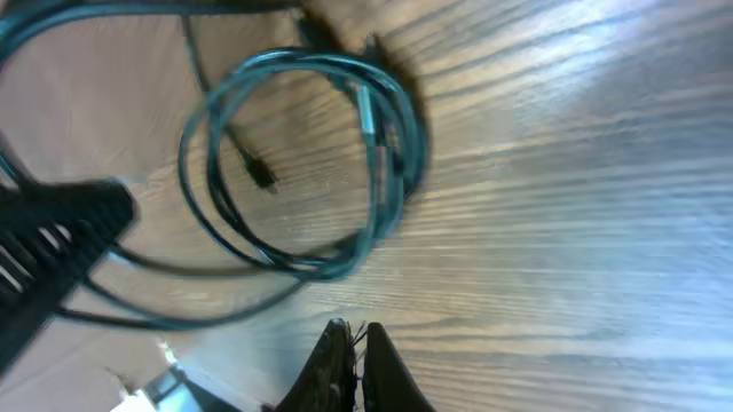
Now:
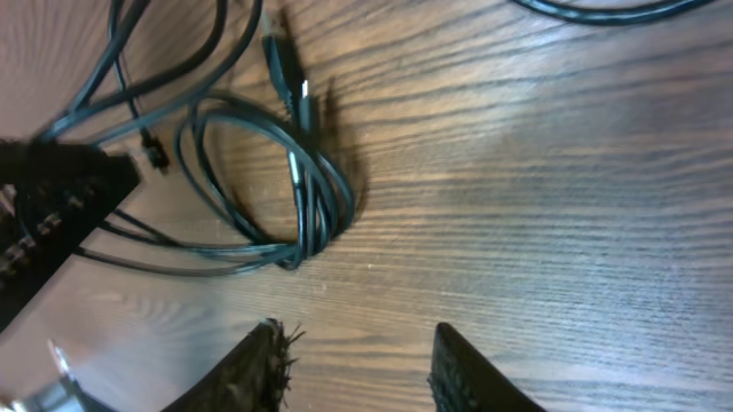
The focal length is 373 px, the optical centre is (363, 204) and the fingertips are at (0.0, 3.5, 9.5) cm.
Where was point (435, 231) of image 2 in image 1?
[511, 205]
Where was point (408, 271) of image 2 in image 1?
[484, 250]
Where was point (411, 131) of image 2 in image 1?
[473, 101]
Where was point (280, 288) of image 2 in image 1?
[351, 278]
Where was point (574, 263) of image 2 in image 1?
[680, 226]
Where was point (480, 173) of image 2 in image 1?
[557, 136]
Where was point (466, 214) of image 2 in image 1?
[545, 183]
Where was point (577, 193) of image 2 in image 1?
[680, 145]
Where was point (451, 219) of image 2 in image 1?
[528, 190]
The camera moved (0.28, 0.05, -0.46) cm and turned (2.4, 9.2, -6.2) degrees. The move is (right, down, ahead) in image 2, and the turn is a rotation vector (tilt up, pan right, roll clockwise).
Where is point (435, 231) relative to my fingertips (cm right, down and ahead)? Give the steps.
In image 1: (511, 205)
Lens distortion: small
Without the rotation = (511, 205) rotated by (-2.4, -9.2, 6.2) degrees = (444, 232)
Disparity in x = 444 - 435 = 9 px, too small to triangulate
Estimated depth: about 17.5 cm
Right of the camera = (x - centre x) * depth / focal length = (435 - 363) * 17.5 / 373 = 3.4 cm
Down from the camera = (y - centre y) * depth / focal length = (231 - 204) * 17.5 / 373 = 1.3 cm
From the fingertips = (right, down, depth) - fingertips = (3.4, 1.3, 17.5) - (0.0, 3.5, 9.5) = (3.4, -2.2, 8.0) cm
Between the fingers? no
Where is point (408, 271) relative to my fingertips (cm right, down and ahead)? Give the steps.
In image 1: (484, 250)
Lens distortion: small
Without the rotation = (484, 250) rotated by (-2.4, -9.2, 6.2) degrees = (415, 273)
Disparity in x = 415 - 408 = 7 px, too small to triangulate
Estimated depth: about 19.2 cm
Right of the camera = (x - centre x) * depth / focal length = (408 - 363) * 19.2 / 373 = 2.3 cm
Down from the camera = (y - centre y) * depth / focal length = (271 - 204) * 19.2 / 373 = 3.4 cm
From the fingertips = (right, down, depth) - fingertips = (2.3, 3.4, 19.2) - (0.0, 3.5, 9.5) = (2.3, -0.1, 9.7) cm
Between the fingers? no
